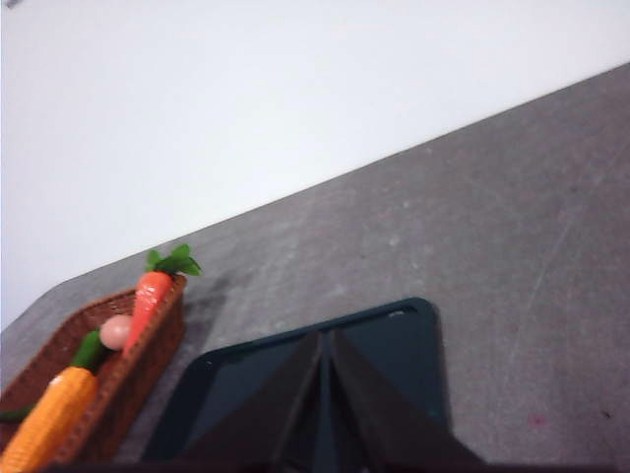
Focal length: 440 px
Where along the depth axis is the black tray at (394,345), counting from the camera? Roughly 0.371 m from the viewpoint.
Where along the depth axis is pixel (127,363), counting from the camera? Roughly 0.430 m from the viewpoint.
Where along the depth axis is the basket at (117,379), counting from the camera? Roughly 0.410 m from the viewpoint.
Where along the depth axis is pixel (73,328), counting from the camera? Roughly 0.586 m from the viewpoint.
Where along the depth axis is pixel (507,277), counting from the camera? Roughly 0.384 m from the viewpoint.
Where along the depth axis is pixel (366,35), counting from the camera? Roughly 0.657 m from the viewpoint.
